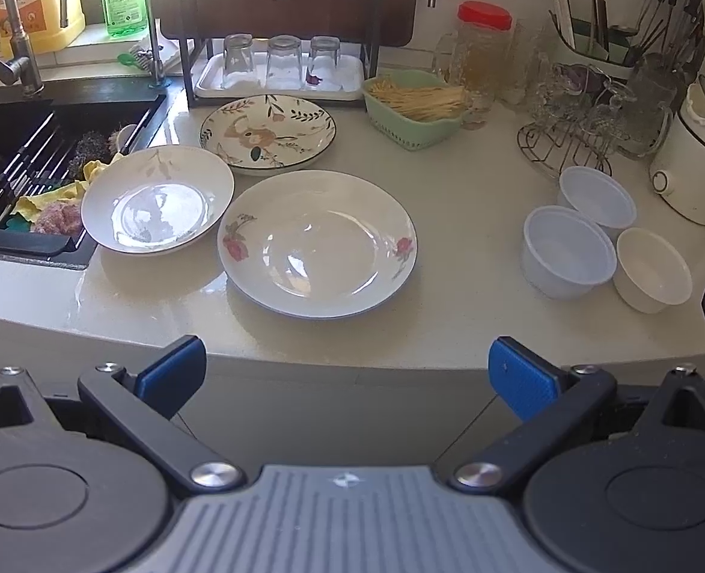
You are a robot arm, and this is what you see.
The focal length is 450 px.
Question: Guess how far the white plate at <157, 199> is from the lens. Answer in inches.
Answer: 20.1 inches.

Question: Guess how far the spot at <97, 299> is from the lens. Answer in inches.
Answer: 16.4 inches.

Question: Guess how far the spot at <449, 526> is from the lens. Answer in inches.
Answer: 2.1 inches.

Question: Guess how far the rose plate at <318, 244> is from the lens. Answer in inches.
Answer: 19.0 inches.

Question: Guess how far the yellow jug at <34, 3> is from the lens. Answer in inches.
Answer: 22.8 inches.

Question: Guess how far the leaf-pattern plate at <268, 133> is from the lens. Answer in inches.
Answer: 23.6 inches.

